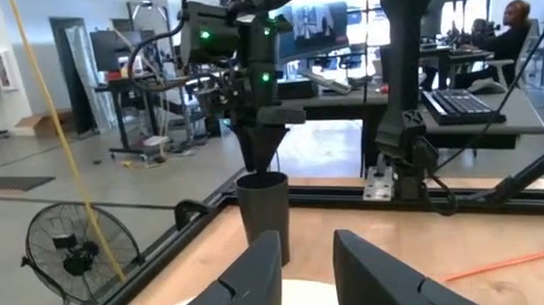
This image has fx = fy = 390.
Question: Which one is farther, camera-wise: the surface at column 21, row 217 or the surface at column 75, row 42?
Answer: the surface at column 75, row 42

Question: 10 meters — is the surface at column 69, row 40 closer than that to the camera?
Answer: yep

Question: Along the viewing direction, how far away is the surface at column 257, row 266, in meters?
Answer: roughly 0.08 meters

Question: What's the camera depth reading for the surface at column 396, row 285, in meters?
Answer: roughly 0.07 meters

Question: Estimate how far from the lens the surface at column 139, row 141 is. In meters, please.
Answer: roughly 5.25 meters

